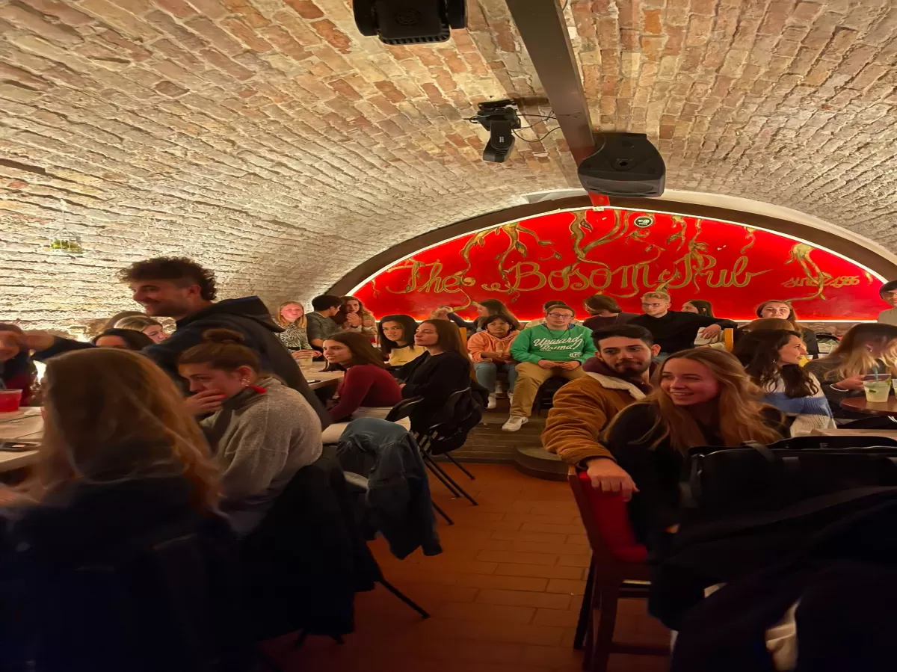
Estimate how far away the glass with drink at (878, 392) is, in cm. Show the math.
Endpoints: (863, 388), (890, 388)
Real span: about 13.0 cm
Span in pixels = 890 - 863 = 27 px
Focal length: about 680 px
Distance from the camera = focal length * real span / span in pixels = 680 * 13.0 / 27 = 327.4 cm
